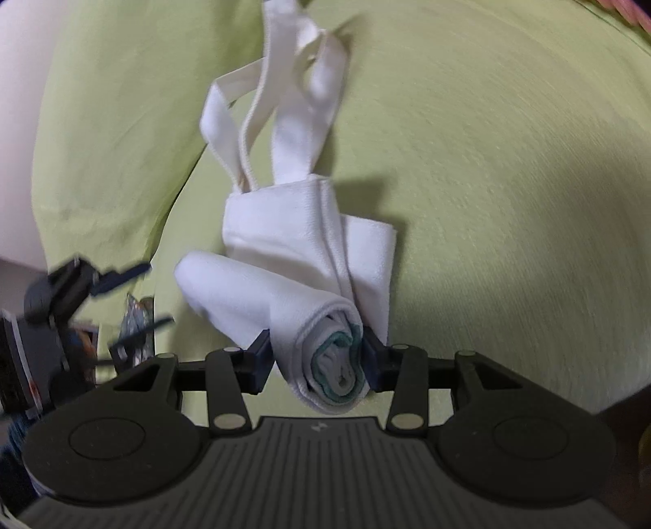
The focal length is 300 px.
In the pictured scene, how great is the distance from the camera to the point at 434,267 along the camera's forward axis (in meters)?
0.163

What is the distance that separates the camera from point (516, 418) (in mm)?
49

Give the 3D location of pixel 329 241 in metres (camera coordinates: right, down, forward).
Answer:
(0.006, -0.014, 0.171)

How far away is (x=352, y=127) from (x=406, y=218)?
0.109m

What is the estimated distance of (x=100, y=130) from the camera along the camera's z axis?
18.52 inches

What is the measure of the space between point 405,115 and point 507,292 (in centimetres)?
14.5

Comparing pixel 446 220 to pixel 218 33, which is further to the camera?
pixel 218 33

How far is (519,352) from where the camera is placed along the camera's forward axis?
0.380 ft

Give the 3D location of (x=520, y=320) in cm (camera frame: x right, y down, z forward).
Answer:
(9.5, 2.6, 11.9)

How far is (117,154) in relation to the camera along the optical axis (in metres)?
0.528

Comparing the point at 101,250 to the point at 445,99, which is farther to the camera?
the point at 101,250

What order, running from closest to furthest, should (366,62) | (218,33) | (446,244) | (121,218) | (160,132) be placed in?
(446,244), (366,62), (218,33), (160,132), (121,218)

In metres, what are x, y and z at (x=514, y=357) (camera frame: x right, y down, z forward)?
(0.093, 0.044, 0.117)

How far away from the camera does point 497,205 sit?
13.9 centimetres

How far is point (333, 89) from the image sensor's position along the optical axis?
257 millimetres

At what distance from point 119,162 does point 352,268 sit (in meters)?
0.646

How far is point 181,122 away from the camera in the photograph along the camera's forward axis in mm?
503

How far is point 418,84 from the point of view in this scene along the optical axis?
19.1 centimetres

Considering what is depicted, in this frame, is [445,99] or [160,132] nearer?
[445,99]

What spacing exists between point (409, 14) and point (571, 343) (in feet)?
1.027

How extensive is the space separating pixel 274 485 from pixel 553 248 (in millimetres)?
145

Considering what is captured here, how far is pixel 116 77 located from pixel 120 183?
277 millimetres

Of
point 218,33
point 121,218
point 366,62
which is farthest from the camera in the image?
point 121,218
